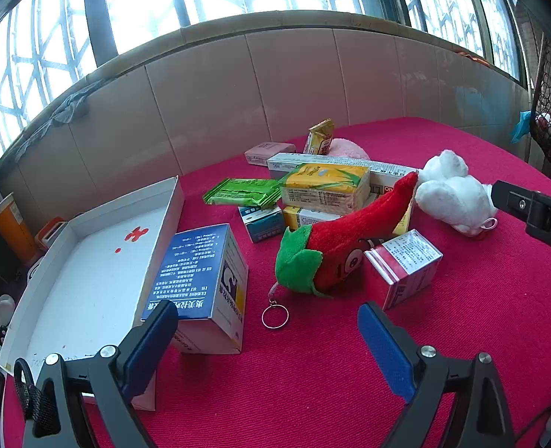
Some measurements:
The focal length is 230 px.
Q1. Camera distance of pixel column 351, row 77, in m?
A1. Around 0.416 m.

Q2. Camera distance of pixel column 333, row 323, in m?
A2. Around 0.136 m.

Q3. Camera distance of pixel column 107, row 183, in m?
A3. Around 0.376 m.

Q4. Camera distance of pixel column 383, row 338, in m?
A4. Around 0.078 m.

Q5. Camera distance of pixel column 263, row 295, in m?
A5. Around 0.167 m.

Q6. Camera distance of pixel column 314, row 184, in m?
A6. Around 0.182 m.

